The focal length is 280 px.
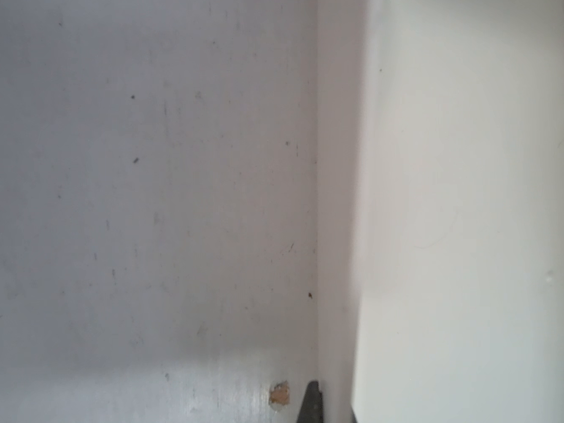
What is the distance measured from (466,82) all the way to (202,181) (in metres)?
0.108

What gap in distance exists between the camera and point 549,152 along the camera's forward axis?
10.8cm

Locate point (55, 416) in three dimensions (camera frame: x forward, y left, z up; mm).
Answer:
(109, 84, -72)

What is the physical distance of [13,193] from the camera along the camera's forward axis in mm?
103

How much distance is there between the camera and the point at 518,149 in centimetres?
10.7

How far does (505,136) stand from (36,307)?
7.31 inches

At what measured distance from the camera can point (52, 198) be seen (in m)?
0.105

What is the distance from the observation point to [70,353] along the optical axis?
10.9 cm

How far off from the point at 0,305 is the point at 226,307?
0.077 m

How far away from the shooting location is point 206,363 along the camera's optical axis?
0.117 meters

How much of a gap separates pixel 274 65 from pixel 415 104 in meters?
0.056

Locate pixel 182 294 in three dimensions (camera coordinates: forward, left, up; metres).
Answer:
(0.113, 0.039, -0.031)

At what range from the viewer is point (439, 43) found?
10.5 cm

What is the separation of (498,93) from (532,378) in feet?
0.368

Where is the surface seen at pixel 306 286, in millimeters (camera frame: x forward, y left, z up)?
(119, -11, -30)

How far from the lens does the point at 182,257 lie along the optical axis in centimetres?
11.2

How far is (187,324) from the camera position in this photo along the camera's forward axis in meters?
0.114

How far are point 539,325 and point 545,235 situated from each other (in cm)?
3.6
